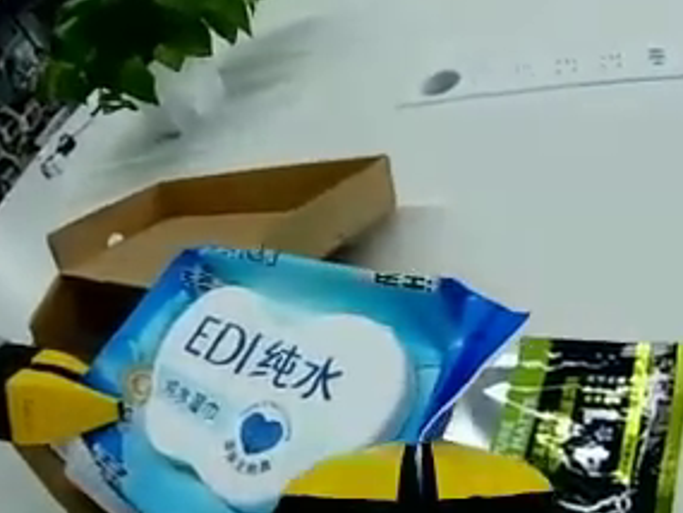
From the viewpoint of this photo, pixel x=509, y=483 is 3in away.
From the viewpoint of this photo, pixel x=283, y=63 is 29in away.
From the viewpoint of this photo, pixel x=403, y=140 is 18in away.
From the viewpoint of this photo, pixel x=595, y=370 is 9in away.
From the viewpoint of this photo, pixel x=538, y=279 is 11in away.
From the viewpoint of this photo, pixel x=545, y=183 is 13in away.
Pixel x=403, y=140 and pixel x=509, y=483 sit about 15in from each other.
